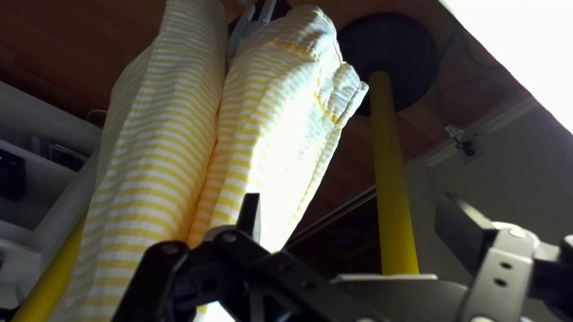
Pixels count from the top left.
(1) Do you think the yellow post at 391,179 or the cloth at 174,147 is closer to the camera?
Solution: the cloth
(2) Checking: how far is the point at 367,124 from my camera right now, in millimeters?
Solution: 1224 mm
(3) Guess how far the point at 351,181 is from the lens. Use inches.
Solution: 57.9 in
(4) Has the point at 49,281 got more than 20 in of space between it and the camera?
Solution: yes
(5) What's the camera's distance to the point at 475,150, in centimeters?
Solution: 108.6 cm
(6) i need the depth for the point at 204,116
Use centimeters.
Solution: 24.3 cm
